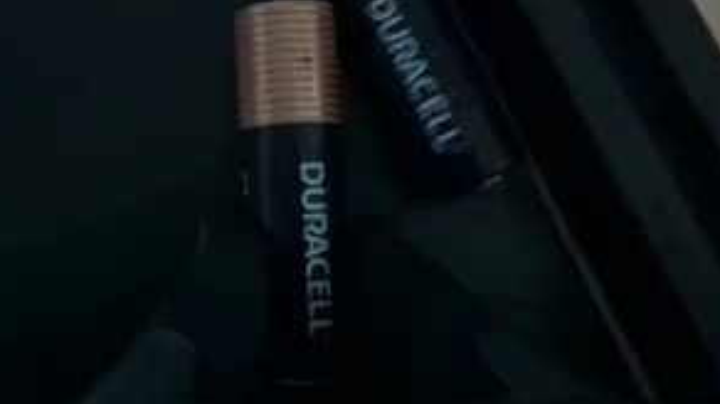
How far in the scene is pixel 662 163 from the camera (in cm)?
9.7

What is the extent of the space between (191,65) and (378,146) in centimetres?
2.8

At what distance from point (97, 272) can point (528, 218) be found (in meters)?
0.057

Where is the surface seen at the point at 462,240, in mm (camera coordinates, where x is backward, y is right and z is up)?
(-108, 13, -5)

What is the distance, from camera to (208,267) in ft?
0.284

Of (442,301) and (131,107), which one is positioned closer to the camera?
(442,301)

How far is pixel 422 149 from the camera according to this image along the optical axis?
0.101 meters

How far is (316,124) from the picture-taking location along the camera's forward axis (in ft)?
0.326

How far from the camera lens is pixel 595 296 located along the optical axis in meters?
0.109

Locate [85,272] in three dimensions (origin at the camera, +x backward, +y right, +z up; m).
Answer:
(-0.105, -0.037, -0.010)

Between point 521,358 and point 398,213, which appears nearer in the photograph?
point 521,358

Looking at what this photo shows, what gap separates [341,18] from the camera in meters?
0.105

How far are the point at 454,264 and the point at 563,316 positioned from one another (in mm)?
15

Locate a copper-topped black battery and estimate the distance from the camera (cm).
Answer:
(297, 230), 9.7 cm

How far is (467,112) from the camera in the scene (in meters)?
0.099

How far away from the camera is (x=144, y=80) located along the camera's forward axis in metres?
0.106
